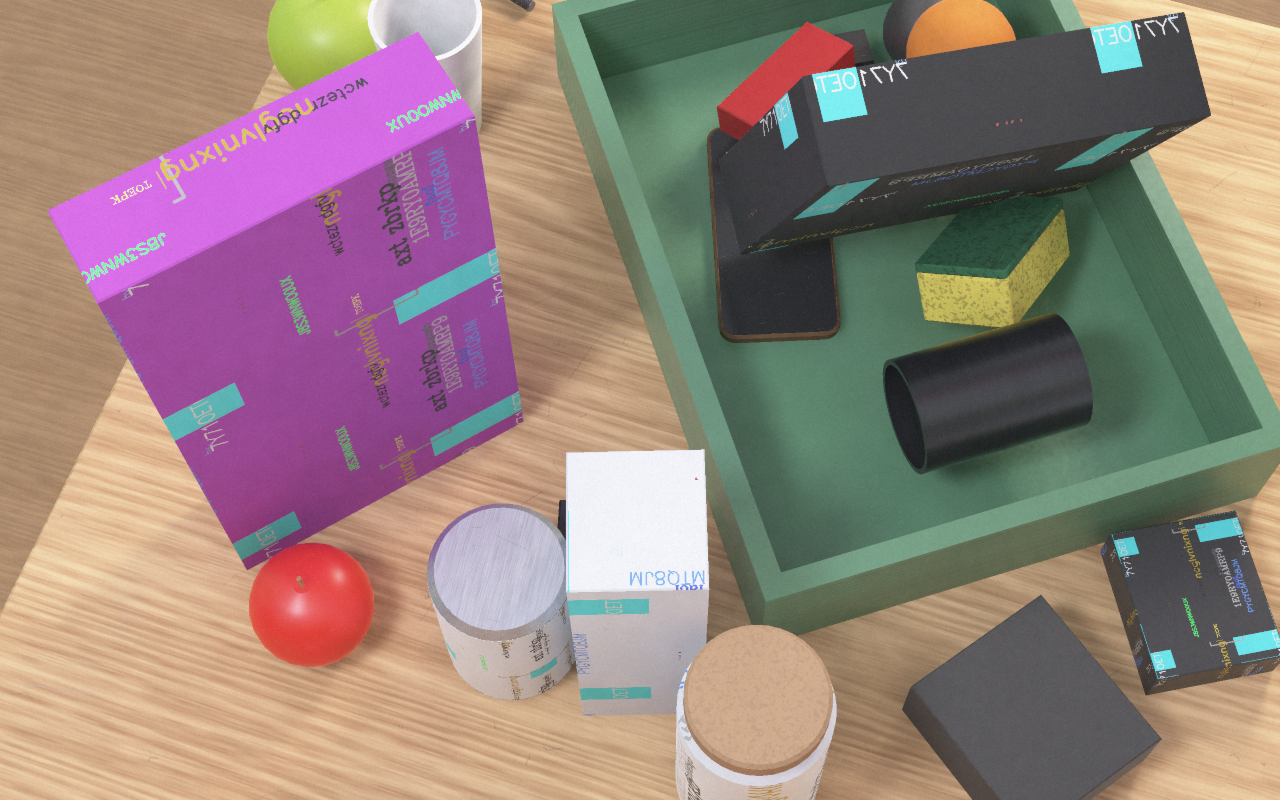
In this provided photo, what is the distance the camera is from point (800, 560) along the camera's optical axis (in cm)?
108.4

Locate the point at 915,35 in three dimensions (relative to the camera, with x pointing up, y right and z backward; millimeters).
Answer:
(216, 163, -1139)

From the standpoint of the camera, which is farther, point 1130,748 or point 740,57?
point 740,57

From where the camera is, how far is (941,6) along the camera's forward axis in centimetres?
113.3

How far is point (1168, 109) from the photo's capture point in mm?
1003

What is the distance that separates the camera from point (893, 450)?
1.11 metres

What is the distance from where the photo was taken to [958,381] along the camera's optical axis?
1.02 meters

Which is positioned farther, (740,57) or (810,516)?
(740,57)

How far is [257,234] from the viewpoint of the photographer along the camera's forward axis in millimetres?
823

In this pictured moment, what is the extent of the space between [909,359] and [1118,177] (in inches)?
7.80

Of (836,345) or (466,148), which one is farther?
(836,345)

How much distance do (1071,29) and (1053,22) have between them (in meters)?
0.02

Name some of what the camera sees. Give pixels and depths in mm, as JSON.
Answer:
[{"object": "box", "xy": [1191, 602], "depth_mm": 1043}]

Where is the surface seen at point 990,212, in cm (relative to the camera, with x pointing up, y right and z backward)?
(11.0, 20.5, -112.5)

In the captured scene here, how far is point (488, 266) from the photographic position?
95.4 cm

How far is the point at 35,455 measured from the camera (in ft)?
6.84

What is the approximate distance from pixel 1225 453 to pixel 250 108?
151.3 centimetres

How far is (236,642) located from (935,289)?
1.445ft
